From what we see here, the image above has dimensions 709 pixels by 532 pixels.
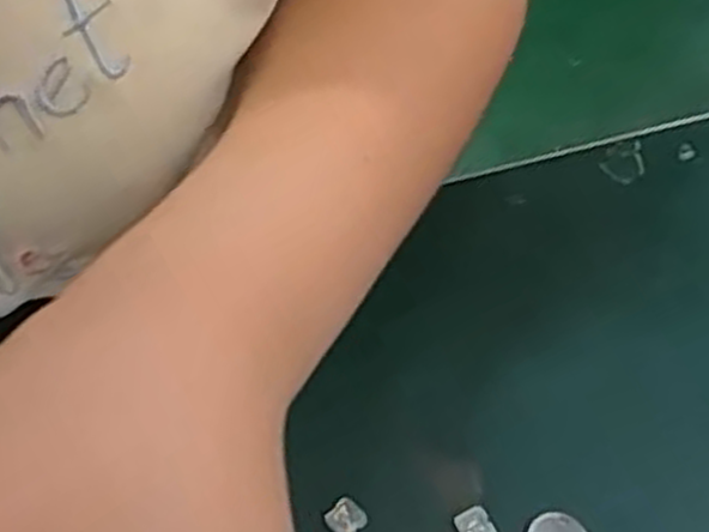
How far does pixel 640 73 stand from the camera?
154.1cm

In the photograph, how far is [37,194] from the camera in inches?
8.63

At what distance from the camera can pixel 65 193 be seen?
0.222 meters

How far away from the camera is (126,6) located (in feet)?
0.677

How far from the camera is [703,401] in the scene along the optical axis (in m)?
0.306

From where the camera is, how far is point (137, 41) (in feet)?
0.700

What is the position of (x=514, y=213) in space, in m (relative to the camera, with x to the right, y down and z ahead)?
(0.057, -0.019, 0.337)

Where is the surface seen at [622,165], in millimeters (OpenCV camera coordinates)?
(98, -37, 346)

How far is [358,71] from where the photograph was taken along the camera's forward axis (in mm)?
240

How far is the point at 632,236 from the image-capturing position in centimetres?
33.2

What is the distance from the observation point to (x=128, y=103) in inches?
8.60
